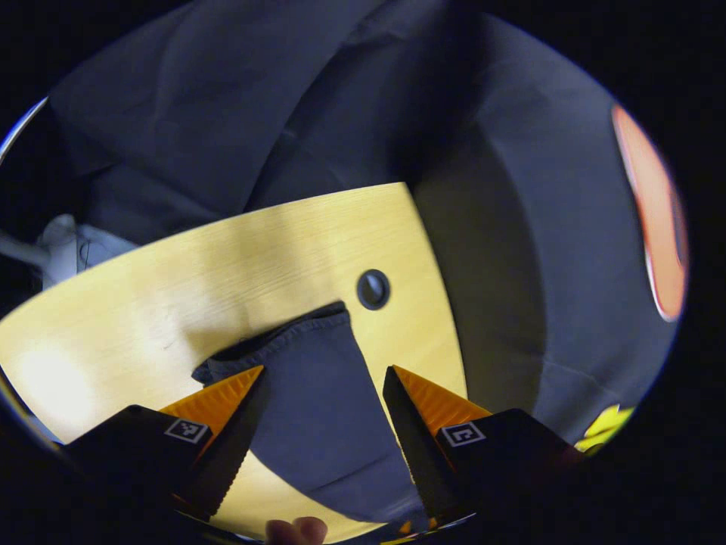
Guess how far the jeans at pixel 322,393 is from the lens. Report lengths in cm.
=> The camera is 26 cm from the jeans at pixel 322,393.
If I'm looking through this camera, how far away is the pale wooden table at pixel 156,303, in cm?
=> That's 17 cm.
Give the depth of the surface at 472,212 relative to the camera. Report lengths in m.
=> Around 0.30 m.
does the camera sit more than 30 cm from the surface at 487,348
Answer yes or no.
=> yes
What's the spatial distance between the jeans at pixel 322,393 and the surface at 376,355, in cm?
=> roughly 10 cm
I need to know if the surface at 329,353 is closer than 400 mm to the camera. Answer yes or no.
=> yes
